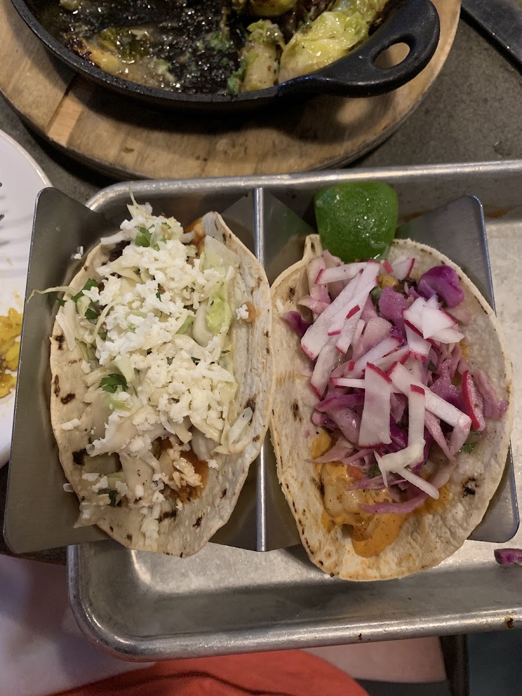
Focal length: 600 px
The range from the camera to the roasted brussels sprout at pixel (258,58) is 27.9 cm.
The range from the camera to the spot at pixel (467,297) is 24.3 cm.
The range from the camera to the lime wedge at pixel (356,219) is 24.9 cm.
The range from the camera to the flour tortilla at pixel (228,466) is 22.3 cm.
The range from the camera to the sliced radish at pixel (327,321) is 24.1 cm.
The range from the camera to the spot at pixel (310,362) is 24.5 cm.
